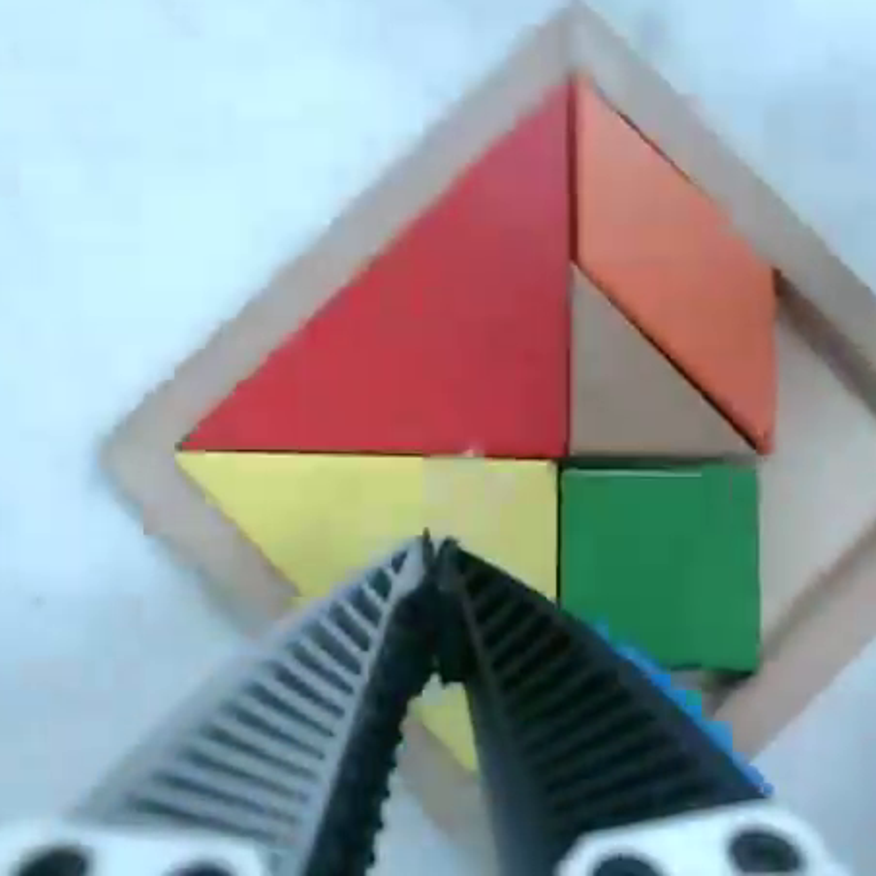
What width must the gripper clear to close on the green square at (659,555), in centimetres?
Approx. 3.4 centimetres.
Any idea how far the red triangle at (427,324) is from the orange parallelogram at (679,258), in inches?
Approx. 1.8 inches.
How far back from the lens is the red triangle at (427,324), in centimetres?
Approx. 15.1 centimetres.
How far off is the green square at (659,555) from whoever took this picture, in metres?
Approx. 0.149 metres.
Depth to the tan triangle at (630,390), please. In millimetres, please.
Approx. 151 millimetres.
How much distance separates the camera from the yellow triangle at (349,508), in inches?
Approx. 5.9 inches.
